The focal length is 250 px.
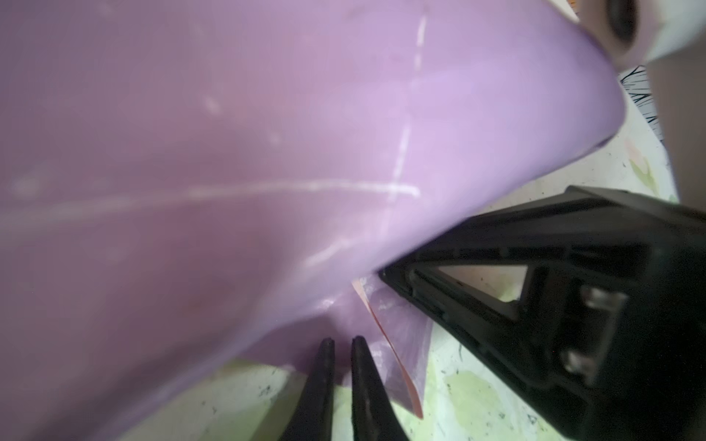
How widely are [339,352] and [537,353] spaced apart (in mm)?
70

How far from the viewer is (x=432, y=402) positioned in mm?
111

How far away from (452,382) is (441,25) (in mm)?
133

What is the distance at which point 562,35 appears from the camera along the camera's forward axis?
63 millimetres

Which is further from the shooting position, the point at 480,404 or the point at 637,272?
the point at 480,404

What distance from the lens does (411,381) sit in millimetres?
109

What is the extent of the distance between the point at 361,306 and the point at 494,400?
0.277 ft

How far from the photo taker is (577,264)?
0.068 metres

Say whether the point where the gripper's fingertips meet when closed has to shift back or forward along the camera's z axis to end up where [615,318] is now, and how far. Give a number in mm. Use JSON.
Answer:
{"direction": "back", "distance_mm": 27}

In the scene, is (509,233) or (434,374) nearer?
(509,233)

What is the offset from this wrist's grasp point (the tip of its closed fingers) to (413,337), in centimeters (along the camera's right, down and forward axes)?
(3.3, 0.4, 2.2)

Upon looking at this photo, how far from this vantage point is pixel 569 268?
70 mm

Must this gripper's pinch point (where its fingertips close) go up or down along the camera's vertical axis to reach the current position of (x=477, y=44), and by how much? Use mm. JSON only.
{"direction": "up", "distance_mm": 82}

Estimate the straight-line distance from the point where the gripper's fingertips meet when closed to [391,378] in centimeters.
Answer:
2.8

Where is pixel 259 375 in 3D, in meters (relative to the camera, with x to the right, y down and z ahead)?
(-0.030, 0.054, 0.089)

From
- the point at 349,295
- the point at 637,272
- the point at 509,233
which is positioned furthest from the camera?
the point at 349,295

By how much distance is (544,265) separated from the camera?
0.247 ft

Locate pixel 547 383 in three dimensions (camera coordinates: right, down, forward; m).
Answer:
(0.064, 0.050, 0.078)

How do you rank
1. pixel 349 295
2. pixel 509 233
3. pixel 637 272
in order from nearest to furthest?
pixel 637 272
pixel 509 233
pixel 349 295

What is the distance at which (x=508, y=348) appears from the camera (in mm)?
87

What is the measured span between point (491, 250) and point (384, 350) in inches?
2.35

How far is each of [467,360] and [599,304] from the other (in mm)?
70

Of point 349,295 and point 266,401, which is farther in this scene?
point 349,295

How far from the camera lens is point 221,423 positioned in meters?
0.081

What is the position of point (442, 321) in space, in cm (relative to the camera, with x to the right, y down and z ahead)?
(4.0, 4.1, 10.1)

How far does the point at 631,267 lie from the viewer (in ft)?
0.206

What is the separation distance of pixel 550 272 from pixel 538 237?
0.60 inches
